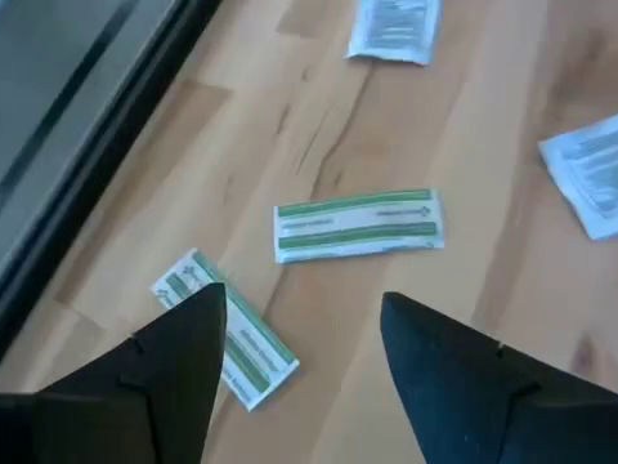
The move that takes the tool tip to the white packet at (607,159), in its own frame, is sixteen centimetres to the right, two centimetres up and eleven centimetres forward.
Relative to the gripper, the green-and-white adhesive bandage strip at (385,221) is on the right.
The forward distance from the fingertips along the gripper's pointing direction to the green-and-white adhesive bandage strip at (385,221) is twelve centimetres.
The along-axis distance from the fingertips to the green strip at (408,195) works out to twelve centimetres.
